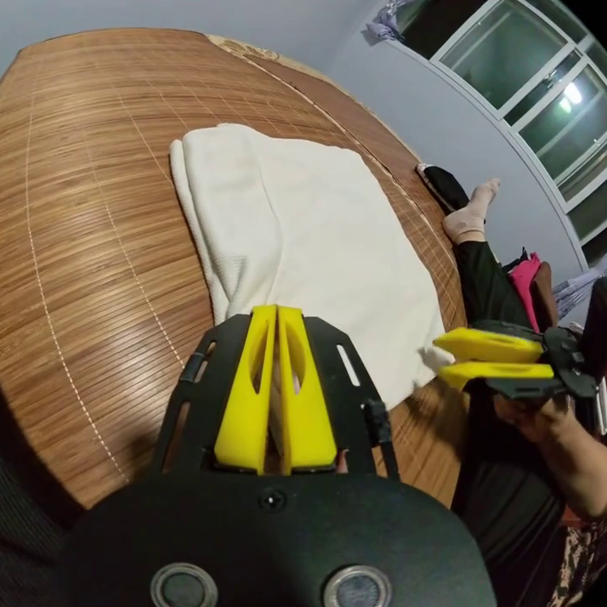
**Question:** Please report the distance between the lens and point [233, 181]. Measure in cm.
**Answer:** Approx. 21.8 centimetres.

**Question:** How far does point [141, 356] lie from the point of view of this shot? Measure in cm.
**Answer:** Approx. 13.6 centimetres.

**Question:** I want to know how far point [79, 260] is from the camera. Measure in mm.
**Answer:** Approx. 132 millimetres.

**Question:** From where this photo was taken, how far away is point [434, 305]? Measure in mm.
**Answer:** Approx. 333 millimetres.

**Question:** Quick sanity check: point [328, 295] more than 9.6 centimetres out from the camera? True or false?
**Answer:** True.

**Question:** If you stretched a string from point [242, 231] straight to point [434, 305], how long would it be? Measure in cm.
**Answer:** Approx. 28.9 centimetres.

